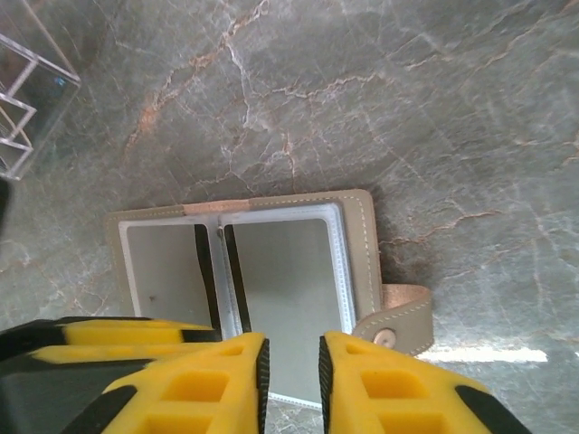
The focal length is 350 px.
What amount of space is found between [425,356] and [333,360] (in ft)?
0.33

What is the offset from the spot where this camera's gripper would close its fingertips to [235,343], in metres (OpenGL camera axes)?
(-0.014, 0.005, 0.011)

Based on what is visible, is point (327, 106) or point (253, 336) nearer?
point (253, 336)

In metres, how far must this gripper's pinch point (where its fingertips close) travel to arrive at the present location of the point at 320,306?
0.06

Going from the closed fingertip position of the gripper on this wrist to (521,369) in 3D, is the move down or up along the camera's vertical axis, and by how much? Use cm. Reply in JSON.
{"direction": "down", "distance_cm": 2.6}

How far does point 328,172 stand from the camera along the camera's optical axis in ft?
0.51

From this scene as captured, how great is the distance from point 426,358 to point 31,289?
275 mm

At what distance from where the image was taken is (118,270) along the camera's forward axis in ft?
0.70

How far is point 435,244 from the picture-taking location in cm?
14.4

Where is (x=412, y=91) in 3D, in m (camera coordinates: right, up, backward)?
(0.047, 0.048, -0.138)

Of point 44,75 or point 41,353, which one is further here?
point 44,75

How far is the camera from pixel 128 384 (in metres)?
0.06

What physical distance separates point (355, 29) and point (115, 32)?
0.438ft

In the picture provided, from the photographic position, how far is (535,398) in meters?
0.14

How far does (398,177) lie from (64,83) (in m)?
0.20

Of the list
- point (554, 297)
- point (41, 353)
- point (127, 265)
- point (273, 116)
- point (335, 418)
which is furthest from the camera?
point (127, 265)

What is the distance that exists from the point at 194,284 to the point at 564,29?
0.18 meters

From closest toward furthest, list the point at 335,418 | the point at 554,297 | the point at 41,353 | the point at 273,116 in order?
the point at 335,418 < the point at 41,353 < the point at 554,297 < the point at 273,116

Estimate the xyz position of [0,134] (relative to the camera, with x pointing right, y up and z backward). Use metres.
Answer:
(-0.191, 0.052, -0.228)

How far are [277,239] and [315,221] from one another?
0.02 meters

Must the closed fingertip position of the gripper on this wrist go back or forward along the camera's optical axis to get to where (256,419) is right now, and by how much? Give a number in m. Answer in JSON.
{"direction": "back", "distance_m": 0.021}

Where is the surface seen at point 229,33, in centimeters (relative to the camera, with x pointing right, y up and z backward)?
(-3.0, 8.4, -16.4)

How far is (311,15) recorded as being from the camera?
148mm

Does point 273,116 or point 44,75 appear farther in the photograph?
point 44,75

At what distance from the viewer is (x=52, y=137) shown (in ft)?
0.73

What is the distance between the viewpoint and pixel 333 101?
0.494 ft

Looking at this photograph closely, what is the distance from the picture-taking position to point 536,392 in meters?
0.14
